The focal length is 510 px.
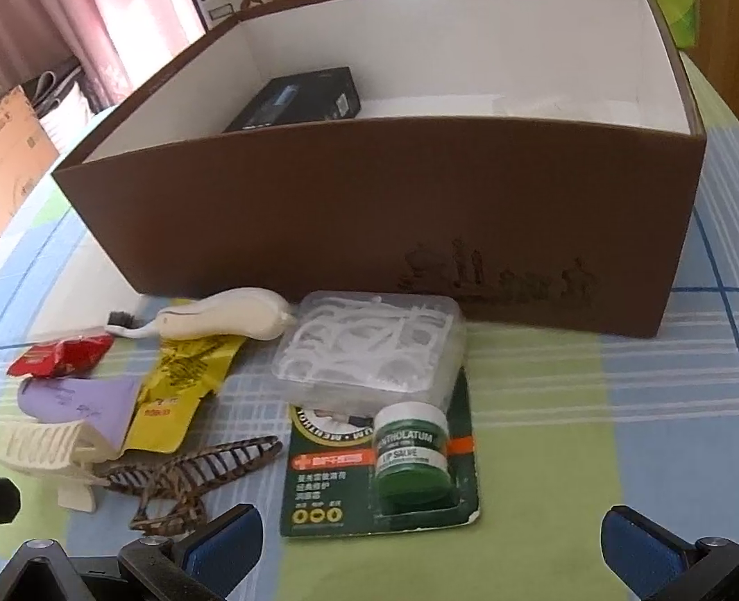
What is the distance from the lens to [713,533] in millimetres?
159

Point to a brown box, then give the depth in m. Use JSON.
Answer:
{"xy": [365, 218], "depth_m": 0.229}

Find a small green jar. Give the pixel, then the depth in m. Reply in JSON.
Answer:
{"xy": [413, 461], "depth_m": 0.192}

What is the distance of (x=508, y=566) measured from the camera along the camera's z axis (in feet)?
0.58

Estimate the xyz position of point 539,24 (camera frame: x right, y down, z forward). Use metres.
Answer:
(0.120, -0.217, 0.343)

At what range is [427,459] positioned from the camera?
0.632 ft

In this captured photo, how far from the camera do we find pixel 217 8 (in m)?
0.47

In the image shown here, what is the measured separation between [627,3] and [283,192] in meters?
0.29

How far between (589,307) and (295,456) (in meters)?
0.15

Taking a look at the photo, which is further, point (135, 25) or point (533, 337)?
point (135, 25)

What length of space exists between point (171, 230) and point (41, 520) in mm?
194

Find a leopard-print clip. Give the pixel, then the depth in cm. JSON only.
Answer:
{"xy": [190, 473], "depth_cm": 24.0}

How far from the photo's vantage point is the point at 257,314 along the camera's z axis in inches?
10.15

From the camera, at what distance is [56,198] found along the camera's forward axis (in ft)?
1.78

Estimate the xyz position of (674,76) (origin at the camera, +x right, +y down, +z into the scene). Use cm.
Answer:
(13.2, -10.9, 19.1)

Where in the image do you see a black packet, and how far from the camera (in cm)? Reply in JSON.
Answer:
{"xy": [302, 99], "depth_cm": 39.0}

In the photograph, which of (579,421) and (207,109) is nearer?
(579,421)

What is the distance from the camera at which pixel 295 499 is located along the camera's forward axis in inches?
8.71

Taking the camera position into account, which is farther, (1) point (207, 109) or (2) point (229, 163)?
(1) point (207, 109)

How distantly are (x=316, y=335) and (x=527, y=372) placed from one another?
0.338ft

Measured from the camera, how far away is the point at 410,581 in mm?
185
